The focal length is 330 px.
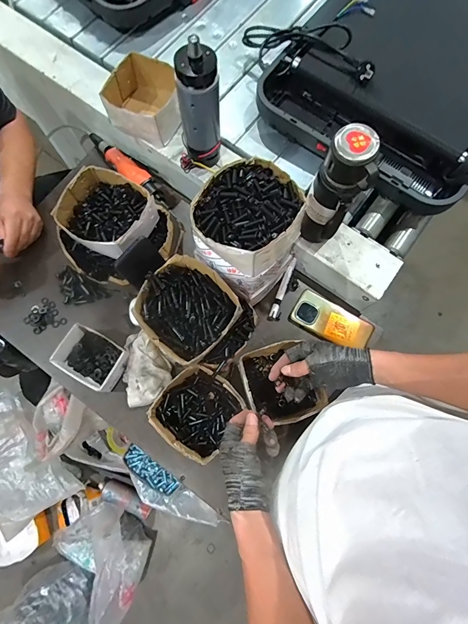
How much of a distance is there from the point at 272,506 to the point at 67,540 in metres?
1.01

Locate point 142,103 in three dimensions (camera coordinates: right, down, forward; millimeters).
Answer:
(-207, -471, 737)

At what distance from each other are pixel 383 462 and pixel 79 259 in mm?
616

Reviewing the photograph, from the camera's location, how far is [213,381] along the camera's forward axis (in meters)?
0.64

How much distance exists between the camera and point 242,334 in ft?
2.00

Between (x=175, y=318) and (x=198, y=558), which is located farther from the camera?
(x=198, y=558)

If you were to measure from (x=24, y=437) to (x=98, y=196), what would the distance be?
0.91 m

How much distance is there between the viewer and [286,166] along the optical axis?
717 mm

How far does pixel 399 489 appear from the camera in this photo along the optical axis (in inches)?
11.96

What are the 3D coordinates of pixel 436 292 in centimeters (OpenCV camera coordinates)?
(98.5, -9.6, 158.8)

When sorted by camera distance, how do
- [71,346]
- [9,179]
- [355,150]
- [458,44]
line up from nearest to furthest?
[355,150] → [71,346] → [9,179] → [458,44]

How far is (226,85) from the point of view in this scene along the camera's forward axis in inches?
30.04

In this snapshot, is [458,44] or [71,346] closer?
[71,346]

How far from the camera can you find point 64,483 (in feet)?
3.54

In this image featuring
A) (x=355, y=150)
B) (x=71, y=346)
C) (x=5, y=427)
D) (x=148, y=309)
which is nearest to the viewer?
(x=355, y=150)

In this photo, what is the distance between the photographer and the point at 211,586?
112.3 cm

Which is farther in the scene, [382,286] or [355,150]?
[382,286]

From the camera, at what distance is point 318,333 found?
0.67 m

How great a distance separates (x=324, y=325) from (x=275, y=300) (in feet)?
0.38

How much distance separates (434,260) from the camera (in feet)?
5.15

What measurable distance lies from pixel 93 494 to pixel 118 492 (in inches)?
4.22

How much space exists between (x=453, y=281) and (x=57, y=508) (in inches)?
75.81

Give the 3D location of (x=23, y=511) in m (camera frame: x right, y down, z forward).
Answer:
(-0.678, 0.641, 1.050)
